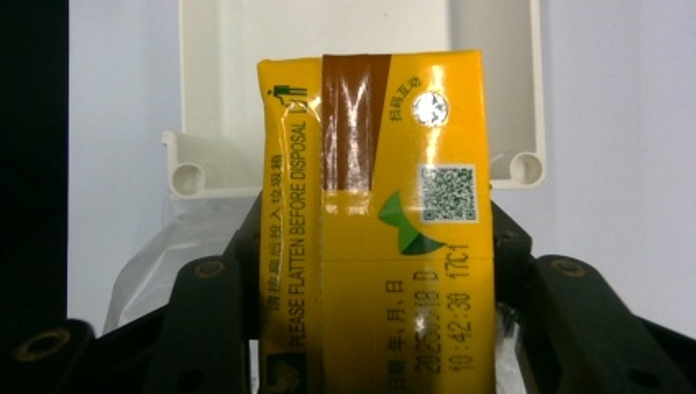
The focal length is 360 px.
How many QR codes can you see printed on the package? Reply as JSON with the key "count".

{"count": 1}

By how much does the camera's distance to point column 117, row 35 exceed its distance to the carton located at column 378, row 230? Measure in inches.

7.6 in

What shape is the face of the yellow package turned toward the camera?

It is roughly rectangular.

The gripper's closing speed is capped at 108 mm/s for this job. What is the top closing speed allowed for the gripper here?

The gripper may close at up to 108 mm/s.

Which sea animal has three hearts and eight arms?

An octopus

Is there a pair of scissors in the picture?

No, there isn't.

